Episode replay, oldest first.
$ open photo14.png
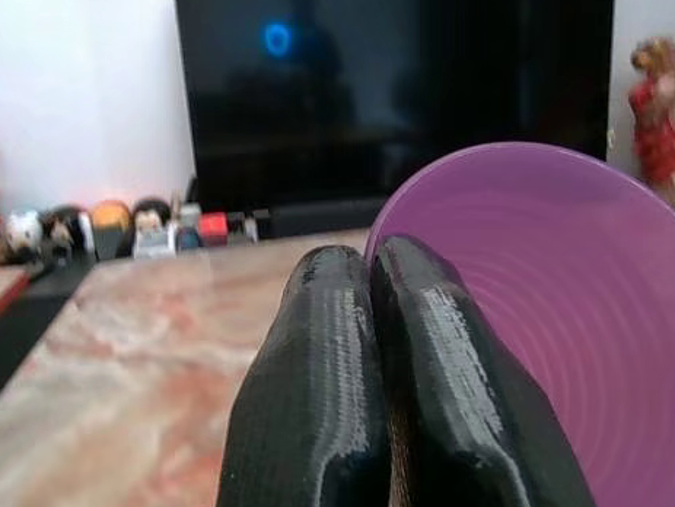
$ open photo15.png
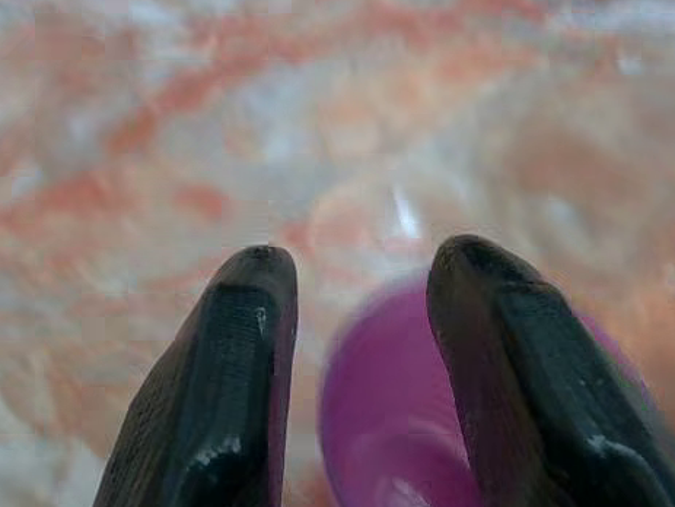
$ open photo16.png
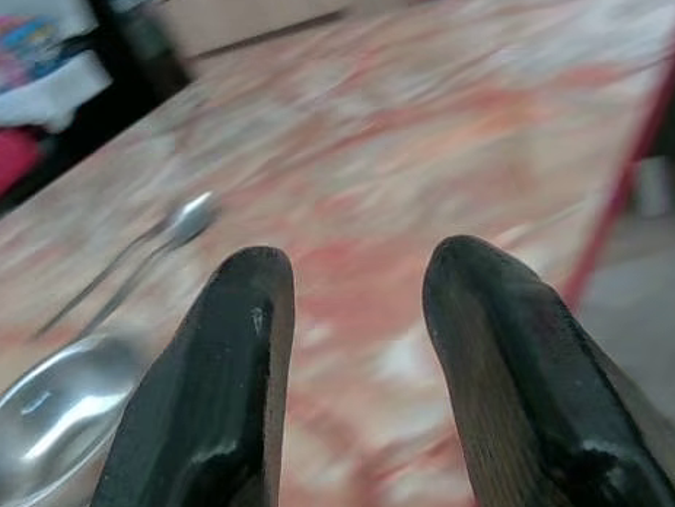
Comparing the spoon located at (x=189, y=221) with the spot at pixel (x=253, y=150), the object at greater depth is the spot at pixel (x=253, y=150).
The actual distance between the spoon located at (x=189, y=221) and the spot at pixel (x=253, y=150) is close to 0.16 m.
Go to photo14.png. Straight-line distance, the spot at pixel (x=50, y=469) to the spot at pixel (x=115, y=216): 1.15 m.
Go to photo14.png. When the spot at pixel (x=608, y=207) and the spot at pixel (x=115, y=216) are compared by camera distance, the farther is the spot at pixel (x=115, y=216).
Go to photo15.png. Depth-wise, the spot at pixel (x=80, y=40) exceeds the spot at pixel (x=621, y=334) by 0.08 m.
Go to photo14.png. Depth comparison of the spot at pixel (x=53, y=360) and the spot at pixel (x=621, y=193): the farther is the spot at pixel (x=53, y=360).
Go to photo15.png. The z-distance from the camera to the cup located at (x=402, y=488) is 0.18 m.
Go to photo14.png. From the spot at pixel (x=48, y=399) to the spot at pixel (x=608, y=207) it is 0.53 m.
